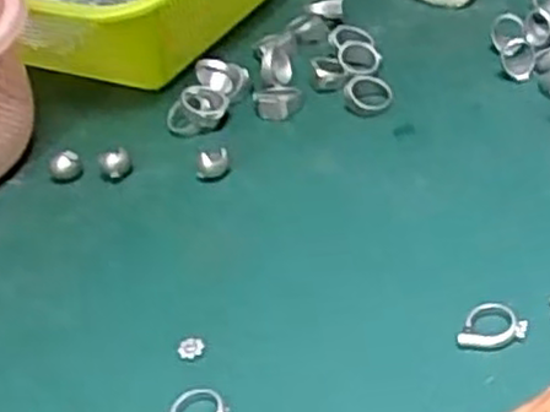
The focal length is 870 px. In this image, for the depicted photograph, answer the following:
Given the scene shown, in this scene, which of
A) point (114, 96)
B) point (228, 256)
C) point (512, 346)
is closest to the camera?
point (512, 346)

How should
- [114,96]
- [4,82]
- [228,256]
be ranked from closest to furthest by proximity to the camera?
[228,256] → [4,82] → [114,96]

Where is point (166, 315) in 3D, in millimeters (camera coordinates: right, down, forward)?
(-48, 51, 420)

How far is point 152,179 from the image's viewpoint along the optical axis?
50.8cm

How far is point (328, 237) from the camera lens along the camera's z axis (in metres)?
0.44

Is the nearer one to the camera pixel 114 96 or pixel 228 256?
pixel 228 256

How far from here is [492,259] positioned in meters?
0.40

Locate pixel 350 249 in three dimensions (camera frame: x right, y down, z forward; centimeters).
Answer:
(3.8, 2.1, 43.0)

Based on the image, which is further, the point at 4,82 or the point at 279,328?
the point at 4,82

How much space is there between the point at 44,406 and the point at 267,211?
144 millimetres

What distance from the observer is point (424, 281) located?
397mm

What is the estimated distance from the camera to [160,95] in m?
0.57

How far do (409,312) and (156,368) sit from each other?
0.371 feet

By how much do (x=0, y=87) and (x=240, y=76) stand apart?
5.27 inches

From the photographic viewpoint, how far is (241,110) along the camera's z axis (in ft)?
1.78

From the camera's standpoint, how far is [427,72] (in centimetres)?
52.7

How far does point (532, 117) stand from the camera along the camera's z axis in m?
0.47

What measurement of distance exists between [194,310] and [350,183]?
111 millimetres

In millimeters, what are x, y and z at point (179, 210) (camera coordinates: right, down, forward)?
(-49, 2, 484)

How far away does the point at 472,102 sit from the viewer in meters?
0.50

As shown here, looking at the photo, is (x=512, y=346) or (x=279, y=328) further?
(x=279, y=328)

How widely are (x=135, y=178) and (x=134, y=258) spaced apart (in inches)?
2.73

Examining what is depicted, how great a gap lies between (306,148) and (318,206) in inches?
2.07
